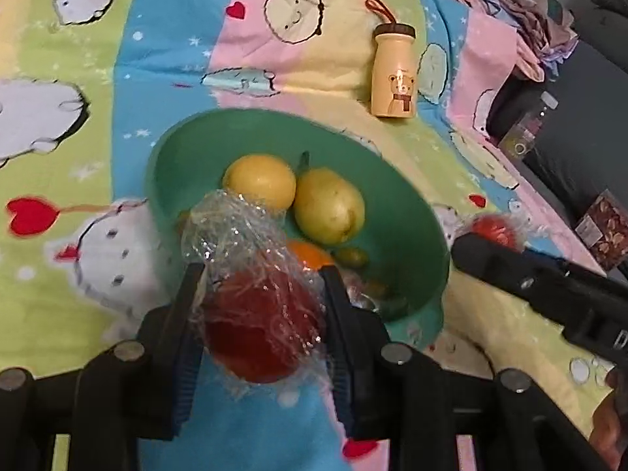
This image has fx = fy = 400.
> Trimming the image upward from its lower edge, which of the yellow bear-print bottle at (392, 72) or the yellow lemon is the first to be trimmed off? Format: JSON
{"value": "the yellow lemon"}
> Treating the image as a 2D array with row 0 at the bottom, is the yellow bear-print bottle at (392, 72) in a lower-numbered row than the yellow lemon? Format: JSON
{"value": "no"}
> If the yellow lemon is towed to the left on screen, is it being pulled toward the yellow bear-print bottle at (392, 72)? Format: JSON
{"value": "no"}
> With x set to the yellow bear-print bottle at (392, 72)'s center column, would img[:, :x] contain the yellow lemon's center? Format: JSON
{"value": "yes"}
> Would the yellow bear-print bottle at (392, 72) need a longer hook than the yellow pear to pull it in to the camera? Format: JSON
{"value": "yes"}
